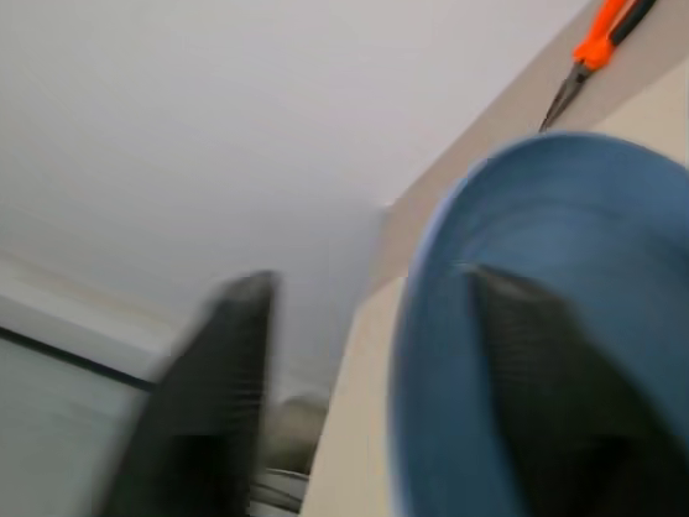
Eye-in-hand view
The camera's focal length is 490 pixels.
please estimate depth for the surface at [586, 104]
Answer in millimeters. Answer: 447
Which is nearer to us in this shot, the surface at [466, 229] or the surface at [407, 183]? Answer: surface at [466, 229]
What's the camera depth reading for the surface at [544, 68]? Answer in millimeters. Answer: 541
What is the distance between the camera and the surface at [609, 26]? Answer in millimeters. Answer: 454
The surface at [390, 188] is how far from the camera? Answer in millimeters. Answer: 844
